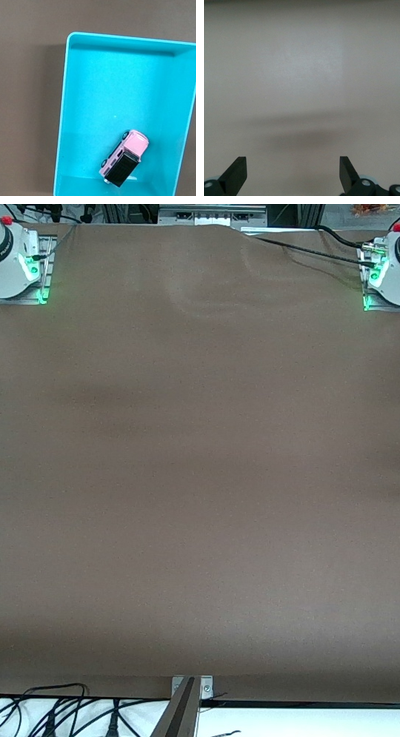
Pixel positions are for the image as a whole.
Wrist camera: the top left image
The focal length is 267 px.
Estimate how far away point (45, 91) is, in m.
0.57
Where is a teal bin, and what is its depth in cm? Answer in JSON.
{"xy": [74, 115], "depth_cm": 58.2}
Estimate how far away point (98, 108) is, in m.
0.58
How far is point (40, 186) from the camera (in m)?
0.62
